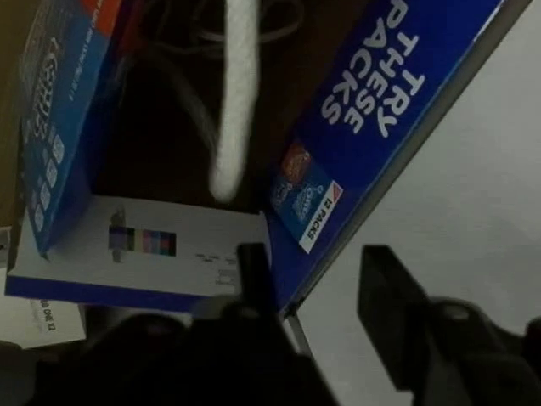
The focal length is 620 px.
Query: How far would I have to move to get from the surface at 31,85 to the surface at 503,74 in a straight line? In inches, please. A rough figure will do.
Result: 10
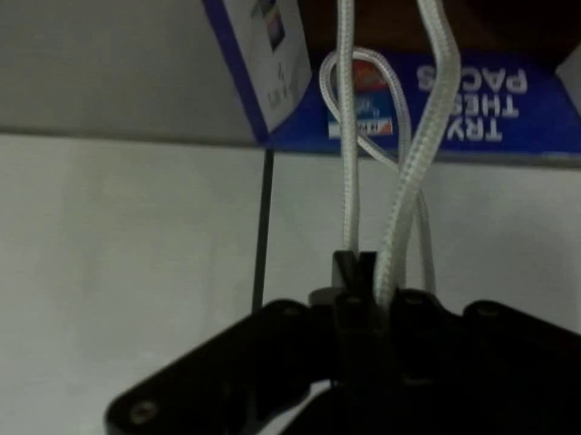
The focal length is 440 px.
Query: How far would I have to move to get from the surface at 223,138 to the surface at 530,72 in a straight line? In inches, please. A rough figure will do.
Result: 9
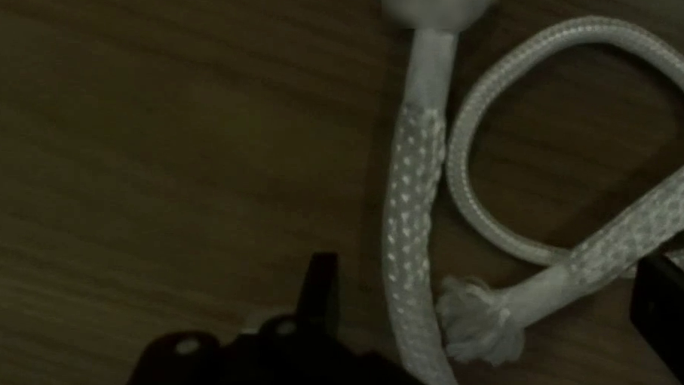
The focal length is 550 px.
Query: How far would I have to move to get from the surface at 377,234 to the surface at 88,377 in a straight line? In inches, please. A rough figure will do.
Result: 4
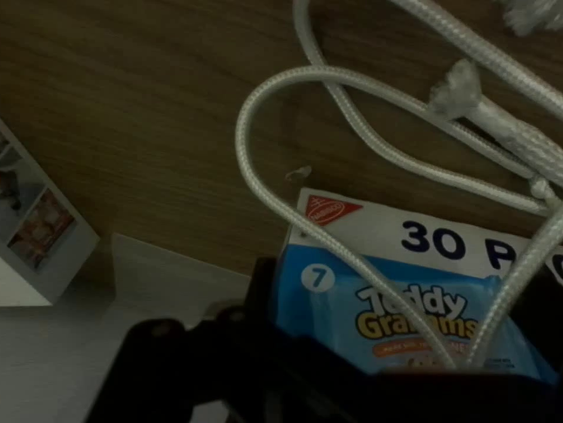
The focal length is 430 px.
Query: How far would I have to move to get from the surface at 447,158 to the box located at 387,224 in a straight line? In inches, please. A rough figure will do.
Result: 2
